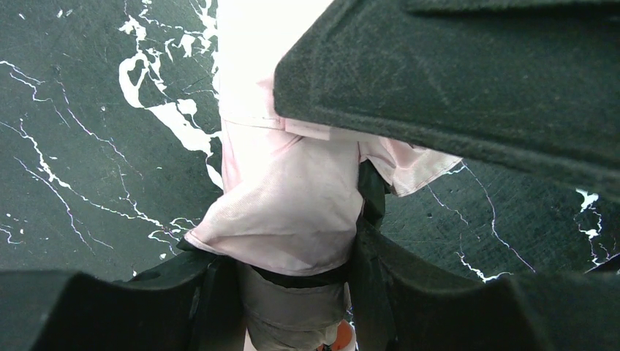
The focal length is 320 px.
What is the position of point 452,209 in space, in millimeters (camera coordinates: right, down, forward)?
(72, 15, 154)

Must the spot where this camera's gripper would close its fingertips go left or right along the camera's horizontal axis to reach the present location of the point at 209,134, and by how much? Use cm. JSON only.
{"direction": "left", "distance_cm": 4.0}

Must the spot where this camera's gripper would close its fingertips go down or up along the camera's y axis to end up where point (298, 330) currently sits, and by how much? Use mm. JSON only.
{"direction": "down", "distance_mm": 35}

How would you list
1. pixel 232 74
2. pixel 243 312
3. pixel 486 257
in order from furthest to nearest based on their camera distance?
pixel 486 257
pixel 243 312
pixel 232 74

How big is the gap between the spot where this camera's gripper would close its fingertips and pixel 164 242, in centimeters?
6.7

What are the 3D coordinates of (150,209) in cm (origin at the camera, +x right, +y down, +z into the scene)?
(-7.2, 1.5, 14.8)

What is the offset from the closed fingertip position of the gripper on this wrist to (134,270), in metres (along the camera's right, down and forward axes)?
(-0.082, 0.028, 0.006)

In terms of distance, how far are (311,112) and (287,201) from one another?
0.026 metres

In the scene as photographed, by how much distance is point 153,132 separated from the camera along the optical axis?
0.455 feet

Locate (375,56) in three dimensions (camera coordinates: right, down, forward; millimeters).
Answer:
(14, -23, 60)

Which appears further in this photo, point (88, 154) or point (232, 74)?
point (88, 154)

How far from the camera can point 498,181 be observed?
151 mm

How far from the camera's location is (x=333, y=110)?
68mm

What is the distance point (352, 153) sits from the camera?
3.43 inches

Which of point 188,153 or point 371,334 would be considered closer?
point 371,334

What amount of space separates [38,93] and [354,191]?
14.0cm

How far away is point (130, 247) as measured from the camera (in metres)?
0.152

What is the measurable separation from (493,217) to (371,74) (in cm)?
13.0

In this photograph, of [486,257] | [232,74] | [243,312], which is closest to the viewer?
[232,74]

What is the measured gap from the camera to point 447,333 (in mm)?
49

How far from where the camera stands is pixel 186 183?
0.145 metres

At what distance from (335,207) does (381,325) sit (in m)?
0.032

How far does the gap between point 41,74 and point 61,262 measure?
0.290 ft

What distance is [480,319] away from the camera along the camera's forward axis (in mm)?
41

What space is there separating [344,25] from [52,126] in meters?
0.140

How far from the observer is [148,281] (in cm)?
6.5

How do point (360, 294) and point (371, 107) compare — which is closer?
point (371, 107)
